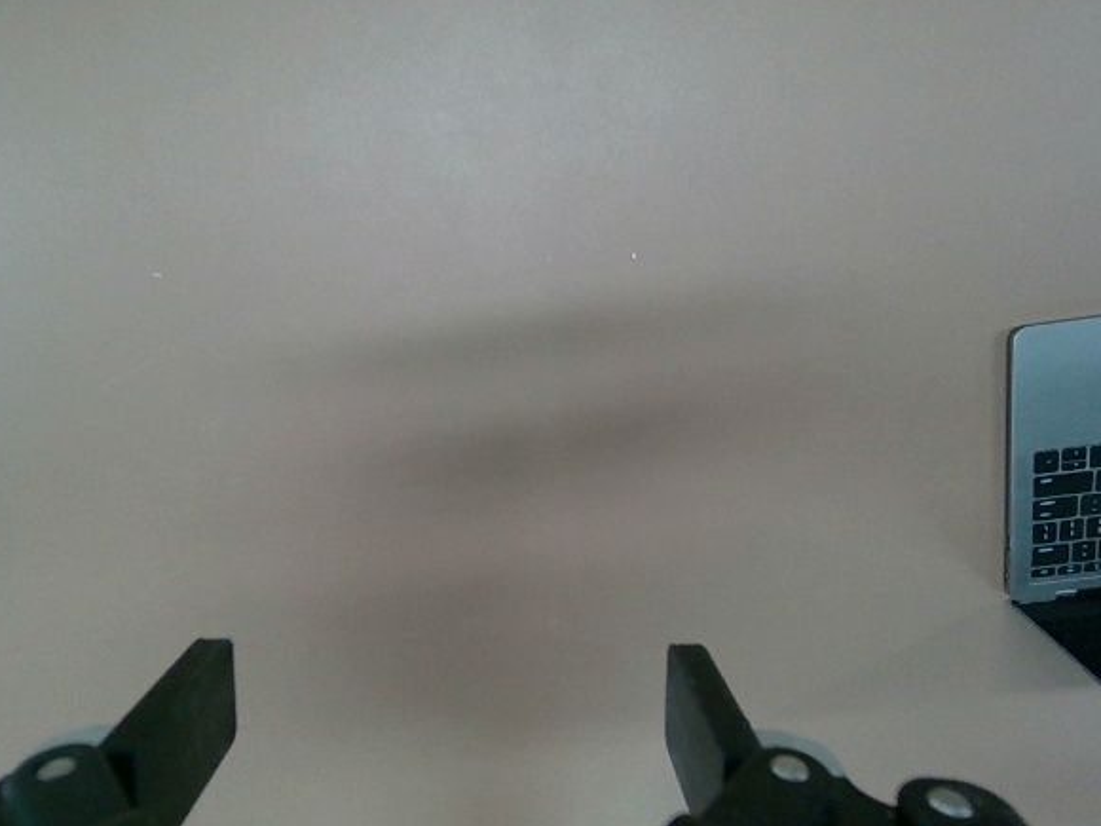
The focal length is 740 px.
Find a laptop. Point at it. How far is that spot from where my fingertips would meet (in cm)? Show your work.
Where the fingertips would meet: pixel (453, 658), depth: about 16.4 cm
Laptop: pixel (1052, 561), depth: about 53.4 cm
Ahead = object depth - fingertip depth = 53.4 - 16.4 = 37.0 cm
Right of the fingertips: about 41.6 cm
Down from the fingertips: about 7.0 cm
Distance = sqrt(ahead^2 + right^2 + down^2) = sqrt(37.0^2 + 41.6^2 + 7.0^2) = 56.1 cm
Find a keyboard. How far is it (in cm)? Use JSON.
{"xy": [1065, 471], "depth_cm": 51.8}
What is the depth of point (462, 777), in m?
0.59
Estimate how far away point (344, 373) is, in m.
0.52
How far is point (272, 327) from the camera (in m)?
0.51
